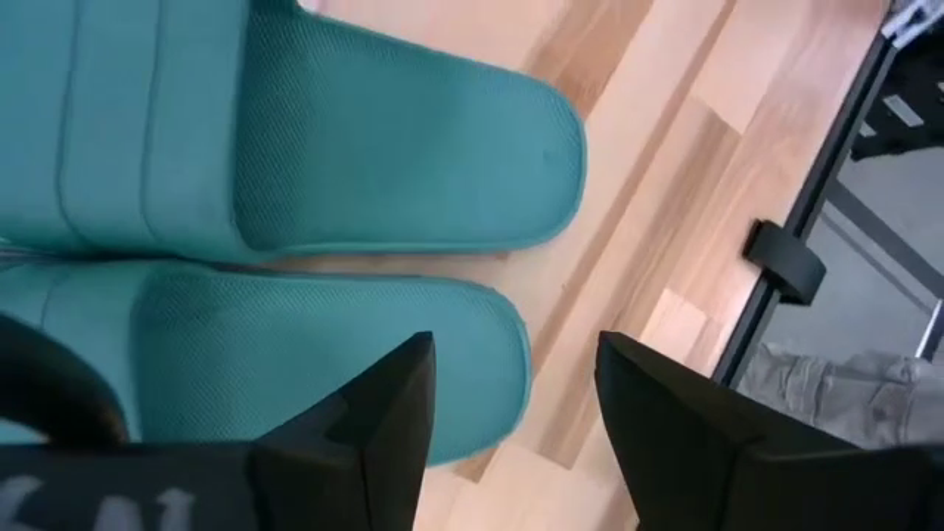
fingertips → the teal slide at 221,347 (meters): 0.123
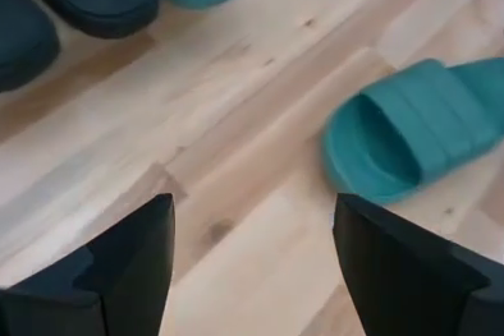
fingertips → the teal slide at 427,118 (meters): 0.281
